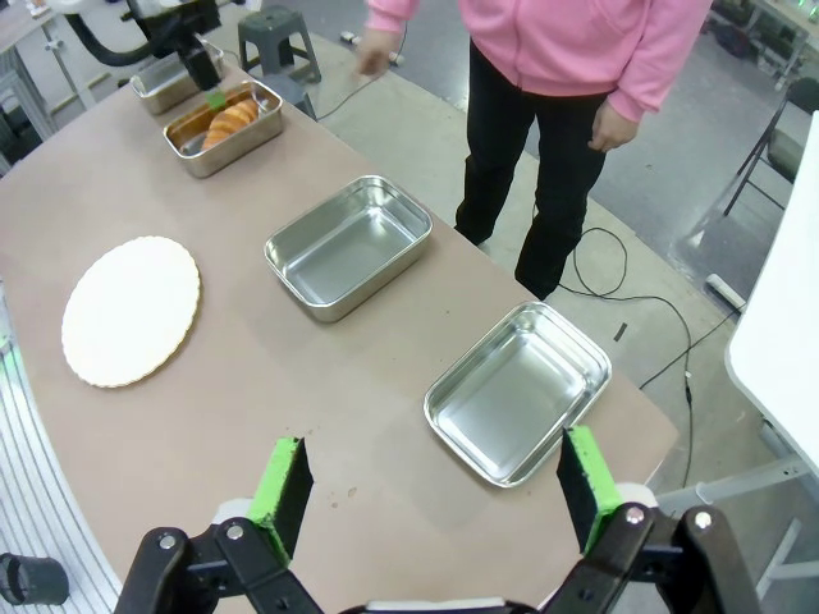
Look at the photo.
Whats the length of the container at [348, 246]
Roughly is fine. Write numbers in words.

Nineteen centimetres

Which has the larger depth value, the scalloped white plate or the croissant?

The croissant

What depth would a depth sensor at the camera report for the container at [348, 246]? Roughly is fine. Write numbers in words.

Fifty-nine centimetres

